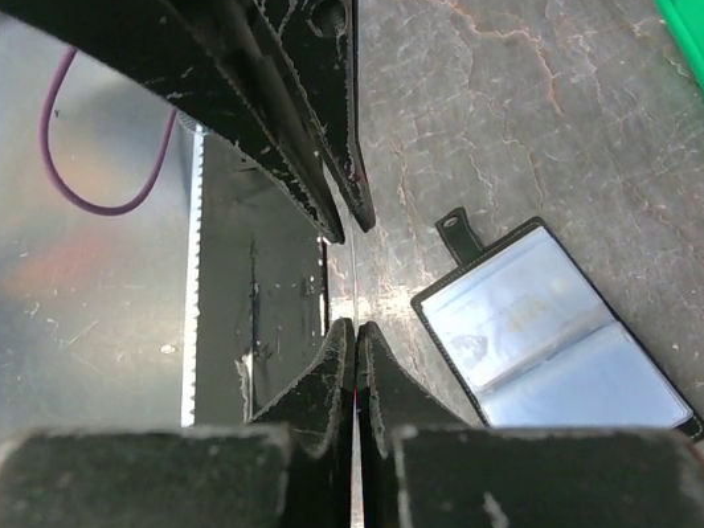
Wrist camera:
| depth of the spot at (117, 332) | 0.459 m |
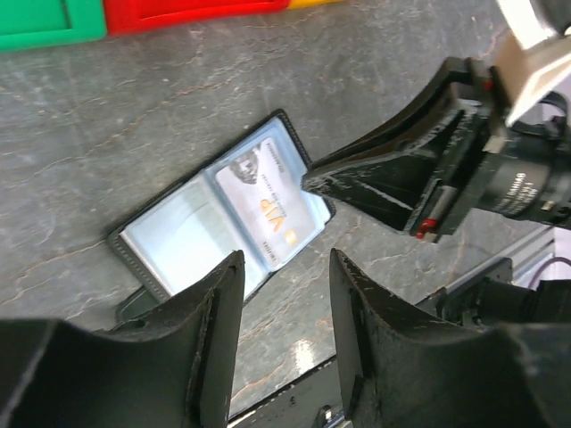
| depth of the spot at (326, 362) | 0.327 m |
